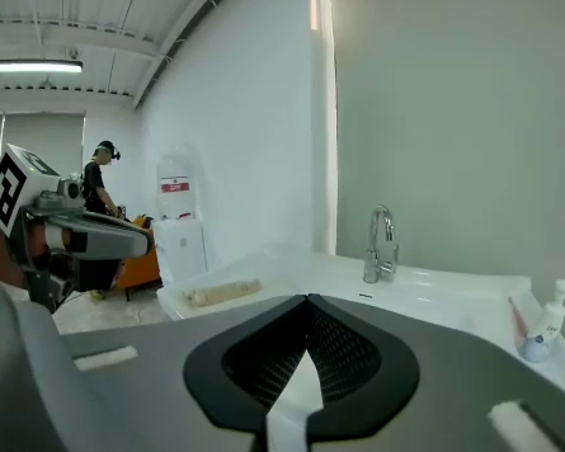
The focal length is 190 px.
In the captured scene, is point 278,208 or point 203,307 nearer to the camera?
point 203,307

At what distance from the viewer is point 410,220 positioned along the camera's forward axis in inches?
24.45

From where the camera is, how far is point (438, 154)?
0.506 metres

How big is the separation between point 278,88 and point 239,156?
40.6 cm

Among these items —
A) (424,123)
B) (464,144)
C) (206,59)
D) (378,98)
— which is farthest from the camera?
(206,59)

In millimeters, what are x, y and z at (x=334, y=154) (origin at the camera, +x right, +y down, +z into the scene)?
(226, -316, 780)

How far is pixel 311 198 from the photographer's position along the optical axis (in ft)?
2.365

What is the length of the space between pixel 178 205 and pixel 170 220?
0.433 feet

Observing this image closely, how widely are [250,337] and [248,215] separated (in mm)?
951

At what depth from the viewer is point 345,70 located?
65.9 cm

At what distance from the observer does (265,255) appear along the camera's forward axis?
0.875m

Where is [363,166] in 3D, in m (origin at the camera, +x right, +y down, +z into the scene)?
(0.329, -0.239, 0.707)

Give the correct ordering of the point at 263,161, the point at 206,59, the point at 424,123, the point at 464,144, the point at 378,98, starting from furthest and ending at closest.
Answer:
the point at 206,59, the point at 263,161, the point at 378,98, the point at 424,123, the point at 464,144

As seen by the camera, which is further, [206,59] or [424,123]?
[206,59]

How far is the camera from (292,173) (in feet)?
2.489

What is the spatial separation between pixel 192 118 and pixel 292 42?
104.3 centimetres

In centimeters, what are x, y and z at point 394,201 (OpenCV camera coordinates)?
(42.7, -8.9, 65.1)

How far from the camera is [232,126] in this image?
984mm

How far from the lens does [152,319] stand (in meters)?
1.515

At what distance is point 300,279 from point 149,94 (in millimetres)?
3767

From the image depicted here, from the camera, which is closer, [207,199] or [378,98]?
[378,98]

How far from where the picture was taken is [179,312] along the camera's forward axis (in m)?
0.465

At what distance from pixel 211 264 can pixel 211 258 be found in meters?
0.059
